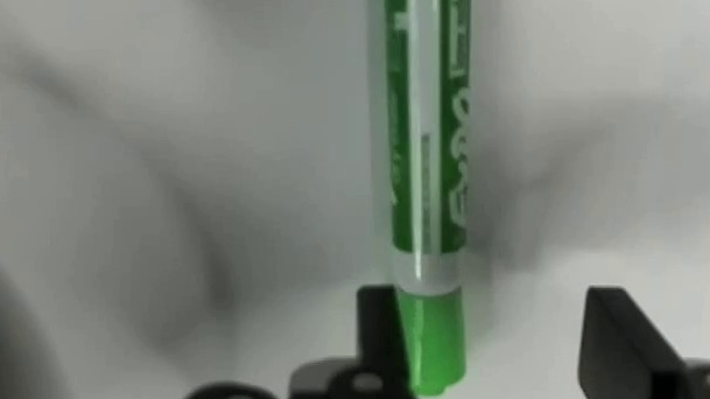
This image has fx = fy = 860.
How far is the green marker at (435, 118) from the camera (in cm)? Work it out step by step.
Physical size: about 1.7 cm
Edge pixels: (386, 119), (467, 118)
Size in the image = sqrt((467 - 386)^2 + (119 - 118)^2) = 81 px
Depth = focal length * physical size / size in the image = 860 * 1.7 / 81 = 18.0 cm
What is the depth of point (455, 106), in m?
0.183
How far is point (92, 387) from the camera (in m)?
0.222
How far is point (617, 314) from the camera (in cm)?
15.2
